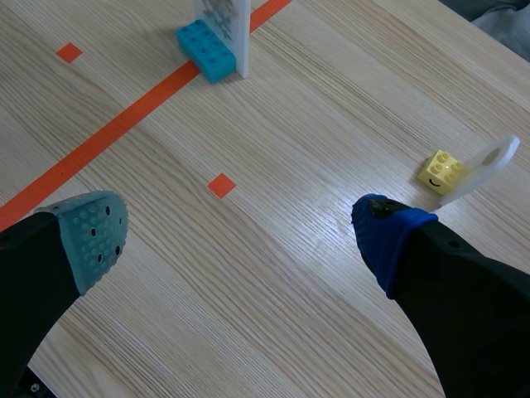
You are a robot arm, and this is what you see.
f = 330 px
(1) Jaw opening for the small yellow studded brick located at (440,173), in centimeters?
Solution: I'd estimate 3.6 centimeters.
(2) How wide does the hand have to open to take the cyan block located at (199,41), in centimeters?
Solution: I'd estimate 3.6 centimeters.
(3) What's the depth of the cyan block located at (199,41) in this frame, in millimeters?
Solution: Roughly 339 millimeters from the viewpoint.
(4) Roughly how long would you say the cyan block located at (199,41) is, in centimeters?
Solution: Maybe 6.4 centimeters.
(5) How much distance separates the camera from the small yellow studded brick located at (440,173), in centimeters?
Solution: I'd say 33.5 centimeters.
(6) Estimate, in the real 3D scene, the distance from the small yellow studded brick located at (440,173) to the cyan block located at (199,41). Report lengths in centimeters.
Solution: They're about 28.8 centimeters apart.
